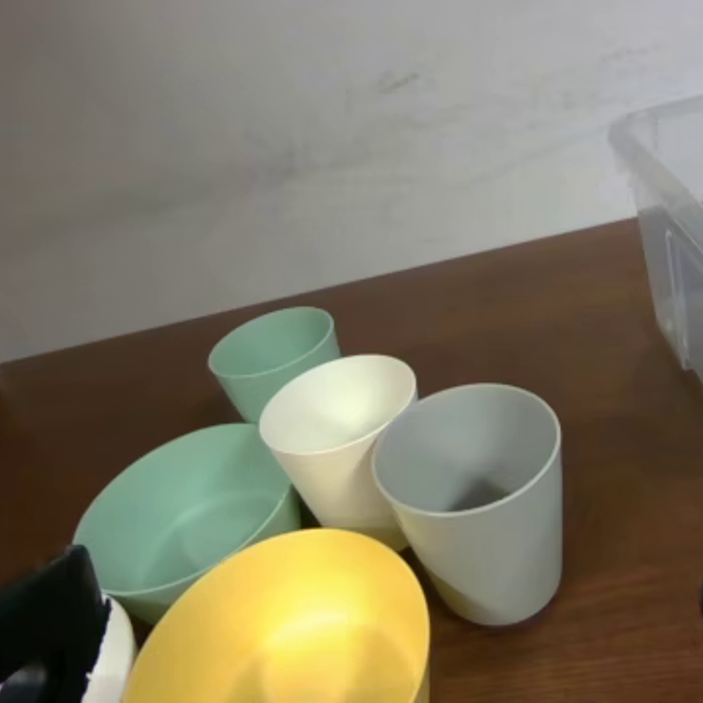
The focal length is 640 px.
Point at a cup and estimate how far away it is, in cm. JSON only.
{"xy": [467, 455], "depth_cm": 29.4}
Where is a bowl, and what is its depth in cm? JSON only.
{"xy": [297, 625], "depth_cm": 29.1}
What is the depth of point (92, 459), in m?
0.481
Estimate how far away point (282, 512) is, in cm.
29.9
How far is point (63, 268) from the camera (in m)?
0.648
